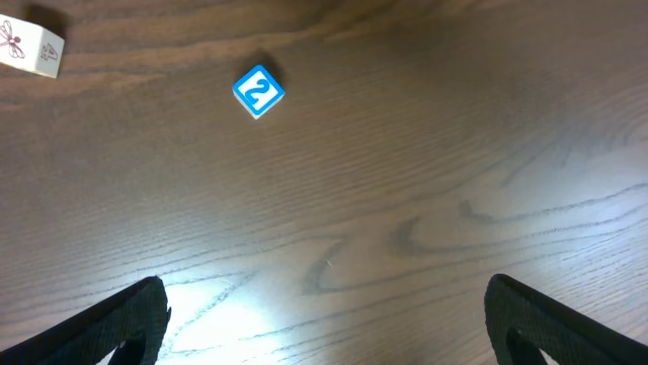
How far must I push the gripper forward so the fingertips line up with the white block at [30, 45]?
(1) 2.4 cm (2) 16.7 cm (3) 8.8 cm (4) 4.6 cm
2
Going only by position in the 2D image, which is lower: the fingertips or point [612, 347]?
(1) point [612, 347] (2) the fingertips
1
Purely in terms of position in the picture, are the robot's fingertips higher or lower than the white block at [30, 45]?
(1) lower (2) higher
1
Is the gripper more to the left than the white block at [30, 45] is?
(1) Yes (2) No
2
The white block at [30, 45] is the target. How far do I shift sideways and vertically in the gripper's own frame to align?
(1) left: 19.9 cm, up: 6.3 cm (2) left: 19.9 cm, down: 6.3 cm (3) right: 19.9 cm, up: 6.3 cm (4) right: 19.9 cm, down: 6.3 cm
1
